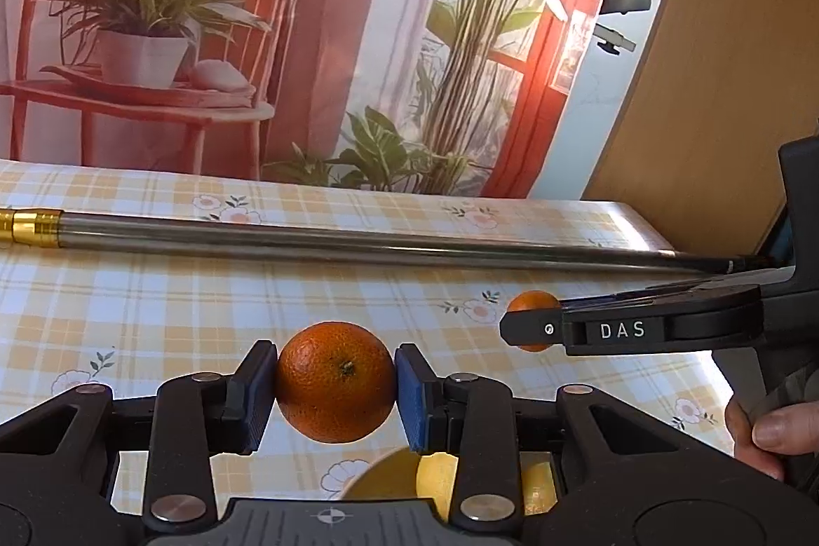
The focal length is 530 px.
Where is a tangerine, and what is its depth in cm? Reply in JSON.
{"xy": [336, 376], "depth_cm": 12.7}
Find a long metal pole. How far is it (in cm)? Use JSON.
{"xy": [44, 228], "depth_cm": 36.8}
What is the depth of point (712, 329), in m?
0.15
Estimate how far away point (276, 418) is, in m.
0.30
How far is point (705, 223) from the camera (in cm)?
67.4
